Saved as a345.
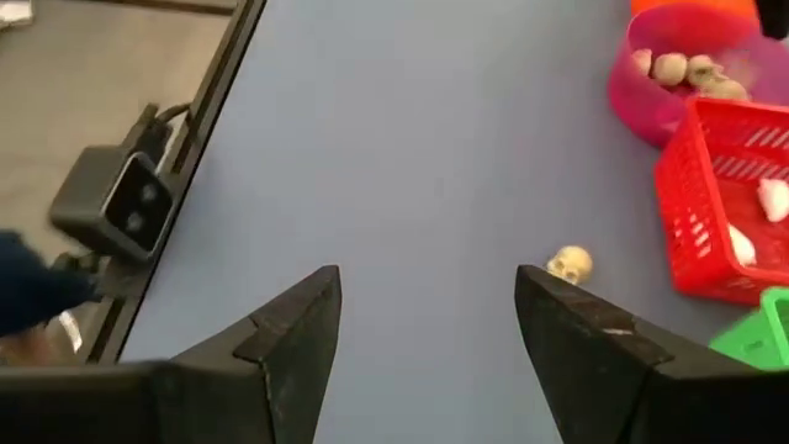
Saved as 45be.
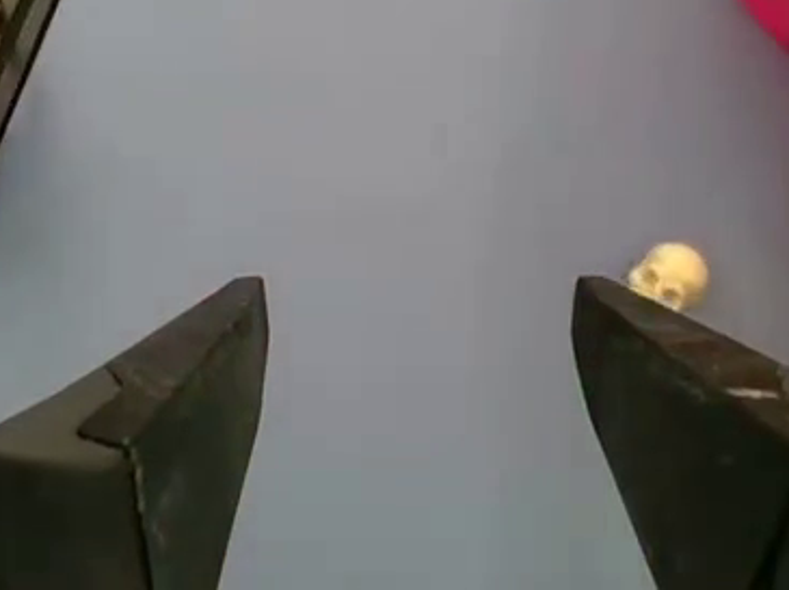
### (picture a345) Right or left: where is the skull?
right

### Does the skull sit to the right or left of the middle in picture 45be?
right

